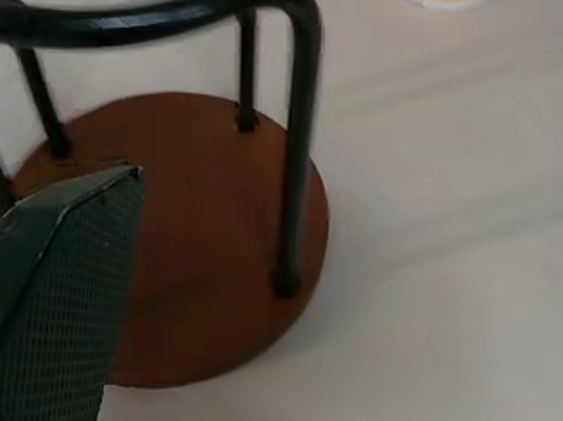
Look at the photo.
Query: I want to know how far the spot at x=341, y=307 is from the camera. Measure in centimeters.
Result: I'd estimate 21.5 centimeters.
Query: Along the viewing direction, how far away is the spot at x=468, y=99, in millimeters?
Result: That's 266 millimeters.
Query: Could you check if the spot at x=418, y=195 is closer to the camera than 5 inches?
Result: nope
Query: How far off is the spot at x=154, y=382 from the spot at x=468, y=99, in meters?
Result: roughly 0.160 meters
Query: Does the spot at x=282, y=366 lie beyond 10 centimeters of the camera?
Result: yep
